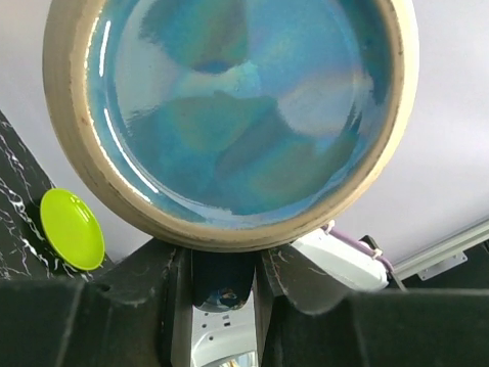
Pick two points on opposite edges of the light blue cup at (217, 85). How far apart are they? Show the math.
Physical span ≈ 8.9 cm
Endpoints: (45, 85), (413, 85)
Span in pixels = 413 - 45 = 368 px
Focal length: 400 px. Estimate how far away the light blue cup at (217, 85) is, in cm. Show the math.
Depth = focal length × physical span / span in pixels = 400 × 8.9 / 368 = 9.7 cm
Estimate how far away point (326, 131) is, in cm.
10.3
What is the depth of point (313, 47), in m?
0.097
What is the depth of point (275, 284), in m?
0.079
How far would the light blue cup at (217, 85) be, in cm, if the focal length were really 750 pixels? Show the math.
Depth = focal length × physical span / span in pixels = 750 × 8.9 / 368 = 18.1 cm
